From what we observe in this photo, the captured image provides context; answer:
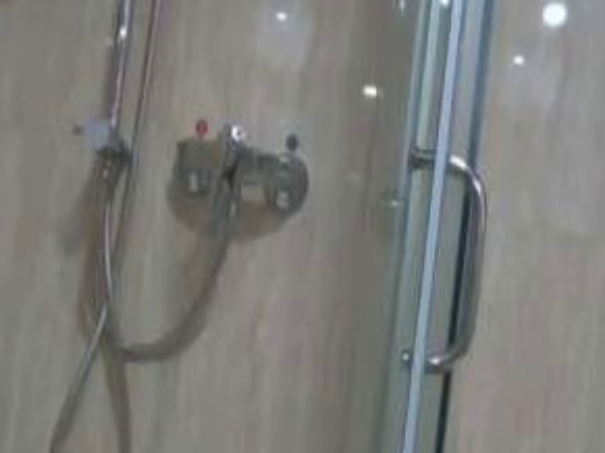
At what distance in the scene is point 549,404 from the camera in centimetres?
103.1

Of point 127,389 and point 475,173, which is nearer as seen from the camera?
point 475,173

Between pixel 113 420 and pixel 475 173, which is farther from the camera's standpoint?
pixel 113 420

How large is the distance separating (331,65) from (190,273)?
32.9 centimetres

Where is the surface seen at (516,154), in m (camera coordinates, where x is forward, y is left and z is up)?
(1.068, -0.321, 0.080)

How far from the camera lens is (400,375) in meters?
0.642

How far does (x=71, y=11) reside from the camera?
3.532ft

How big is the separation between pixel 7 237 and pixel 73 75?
219mm

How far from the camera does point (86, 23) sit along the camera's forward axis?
107.5 cm

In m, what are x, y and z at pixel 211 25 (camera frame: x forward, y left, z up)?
(1.085, 0.150, 0.238)

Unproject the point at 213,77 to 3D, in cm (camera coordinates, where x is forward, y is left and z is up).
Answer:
(107.6, 14.5, 17.5)

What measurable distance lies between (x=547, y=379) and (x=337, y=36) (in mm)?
505

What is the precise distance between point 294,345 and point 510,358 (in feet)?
1.063

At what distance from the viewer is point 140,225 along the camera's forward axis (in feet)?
3.425

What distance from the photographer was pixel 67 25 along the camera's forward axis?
1.074 meters

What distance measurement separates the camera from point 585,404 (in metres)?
1.032

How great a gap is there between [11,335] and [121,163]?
26.4 cm

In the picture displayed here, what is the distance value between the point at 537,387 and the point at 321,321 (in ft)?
1.083

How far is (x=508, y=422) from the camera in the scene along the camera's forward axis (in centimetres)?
102.7

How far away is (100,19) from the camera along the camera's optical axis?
3.531 ft

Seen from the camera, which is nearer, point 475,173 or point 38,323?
point 475,173
